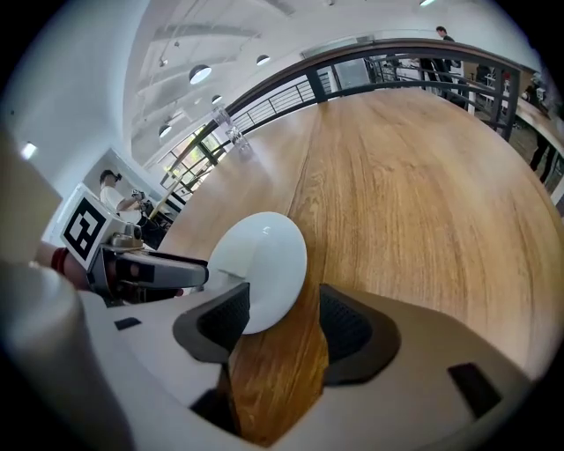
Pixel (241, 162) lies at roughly 16.2 in from the camera.
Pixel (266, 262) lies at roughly 5.2 in from the camera.
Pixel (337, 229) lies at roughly 5.3 in from the camera.
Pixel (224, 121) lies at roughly 17.5 in from the camera.
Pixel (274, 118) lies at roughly 29.9 in from the camera.
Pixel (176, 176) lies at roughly 64.1 in from the camera.
